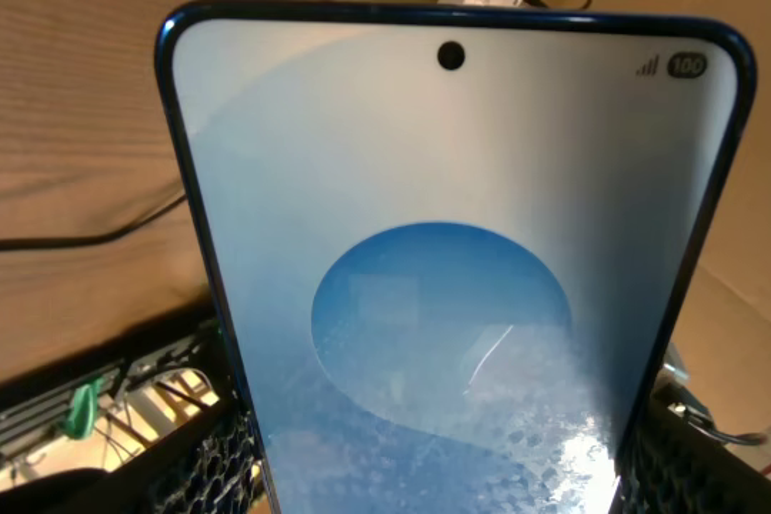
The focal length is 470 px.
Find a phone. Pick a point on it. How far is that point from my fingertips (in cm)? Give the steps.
Where the fingertips would meet: pixel (438, 422), depth ≈ 9.5 cm
Phone: pixel (454, 163), depth ≈ 6.4 cm
Ahead = object depth - fingertip depth = 6.4 - 9.5 = -3.1 cm
Right of the fingertips ≈ 0.2 cm
Down from the fingertips ≈ -4.7 cm
Straight-line distance = sqrt(ahead^2 + right^2 + down^2) = sqrt((-3.1)^2 + 0.2^2 + (-4.7)^2) = 5.6 cm
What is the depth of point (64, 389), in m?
0.39
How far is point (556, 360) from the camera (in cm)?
7.7
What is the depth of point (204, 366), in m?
0.48
